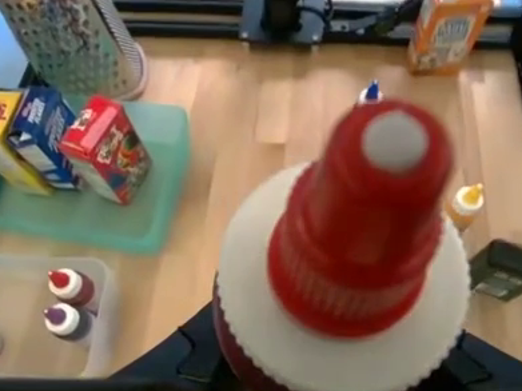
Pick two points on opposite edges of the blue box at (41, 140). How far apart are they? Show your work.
True size ~ 10.8 cm
Endpoints: (38, 86), (44, 178)
Size in pixels = sqrt((44 - 38)**2 + (178 - 86)**2) = 92 px
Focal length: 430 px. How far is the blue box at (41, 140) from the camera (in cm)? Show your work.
Depth = focal length * true size / size in pixels = 430 * 10.8 / 92 = 50.5 cm
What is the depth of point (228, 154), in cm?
59.2
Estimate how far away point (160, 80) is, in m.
0.652
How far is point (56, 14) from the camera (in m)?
0.515
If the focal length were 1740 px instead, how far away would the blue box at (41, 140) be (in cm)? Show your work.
Depth = focal length * true size / size in pixels = 1740 * 10.8 / 92 = 204.3 cm
